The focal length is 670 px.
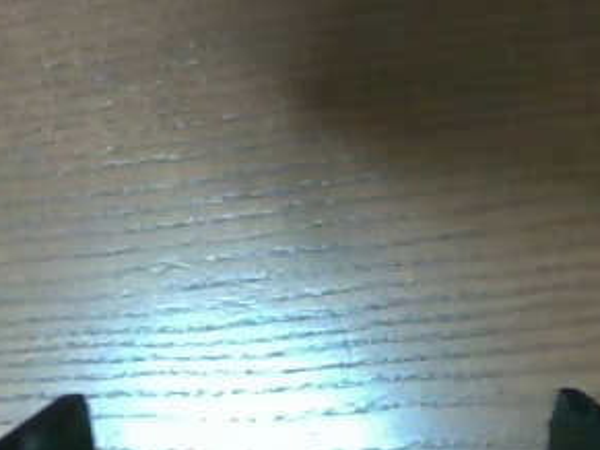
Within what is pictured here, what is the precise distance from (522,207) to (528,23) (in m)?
0.045

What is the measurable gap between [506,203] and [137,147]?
0.094 m

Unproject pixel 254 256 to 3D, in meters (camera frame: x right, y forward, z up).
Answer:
(-0.011, 0.172, -0.008)

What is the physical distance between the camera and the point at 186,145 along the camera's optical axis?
169 mm

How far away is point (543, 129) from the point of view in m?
0.162

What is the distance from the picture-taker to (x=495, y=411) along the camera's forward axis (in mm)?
172

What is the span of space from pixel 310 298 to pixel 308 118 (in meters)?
0.045

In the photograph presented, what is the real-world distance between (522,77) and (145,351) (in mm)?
118

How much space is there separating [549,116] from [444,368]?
6.8cm

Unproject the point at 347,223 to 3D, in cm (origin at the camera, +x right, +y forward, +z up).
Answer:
(1.2, 16.9, 0.0)

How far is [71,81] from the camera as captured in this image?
170mm

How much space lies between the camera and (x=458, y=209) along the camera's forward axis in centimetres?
16.6

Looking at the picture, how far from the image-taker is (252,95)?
167 mm

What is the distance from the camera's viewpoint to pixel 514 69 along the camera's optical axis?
161 mm

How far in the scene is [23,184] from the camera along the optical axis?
6.85 inches

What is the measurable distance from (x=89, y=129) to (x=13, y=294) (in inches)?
1.90

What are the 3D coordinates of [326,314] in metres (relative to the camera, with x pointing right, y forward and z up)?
(0.007, 0.172, -0.023)

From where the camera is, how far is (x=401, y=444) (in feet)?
0.573
